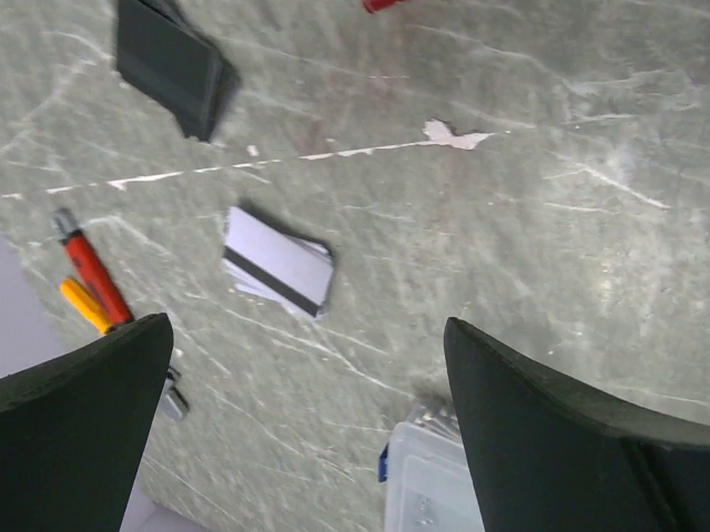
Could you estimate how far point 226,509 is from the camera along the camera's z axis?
601 mm

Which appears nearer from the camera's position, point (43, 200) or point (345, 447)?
point (345, 447)

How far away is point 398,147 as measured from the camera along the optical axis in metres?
0.261

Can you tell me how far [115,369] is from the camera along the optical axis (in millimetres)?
107

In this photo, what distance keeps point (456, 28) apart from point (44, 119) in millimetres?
376

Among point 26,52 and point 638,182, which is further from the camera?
point 26,52

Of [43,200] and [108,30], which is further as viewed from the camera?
[43,200]

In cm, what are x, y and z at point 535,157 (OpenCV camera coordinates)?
(8.4, -5.1, 23.0)

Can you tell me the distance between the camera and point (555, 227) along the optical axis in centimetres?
24.1

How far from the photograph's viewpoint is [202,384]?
1.585 ft

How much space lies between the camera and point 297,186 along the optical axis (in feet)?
1.006

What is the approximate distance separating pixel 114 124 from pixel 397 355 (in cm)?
28.1

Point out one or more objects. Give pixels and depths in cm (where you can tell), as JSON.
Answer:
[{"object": "black flat rectangle", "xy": [171, 63], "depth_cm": 29.9}, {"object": "clear plastic box", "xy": [428, 483]}]

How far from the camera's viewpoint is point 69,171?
1.405ft

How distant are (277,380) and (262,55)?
263mm

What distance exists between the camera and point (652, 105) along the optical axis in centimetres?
20.0

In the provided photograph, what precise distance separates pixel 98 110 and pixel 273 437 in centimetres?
33.1

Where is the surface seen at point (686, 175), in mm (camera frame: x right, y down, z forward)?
(137, -37, 205)
